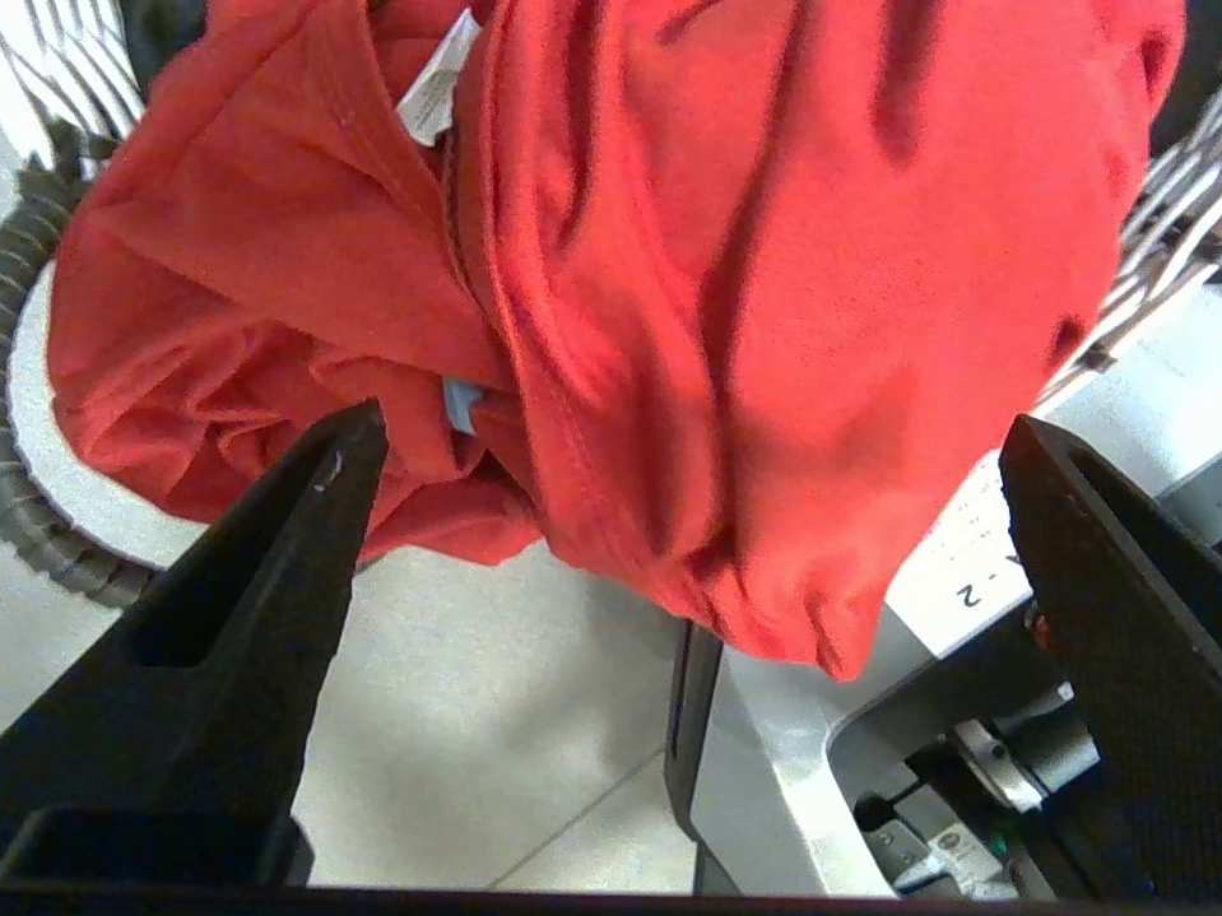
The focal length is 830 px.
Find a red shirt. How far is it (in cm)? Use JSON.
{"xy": [698, 280], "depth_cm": 16.3}
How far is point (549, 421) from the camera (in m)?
0.174
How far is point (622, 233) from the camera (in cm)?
15.4
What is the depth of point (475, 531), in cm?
22.9
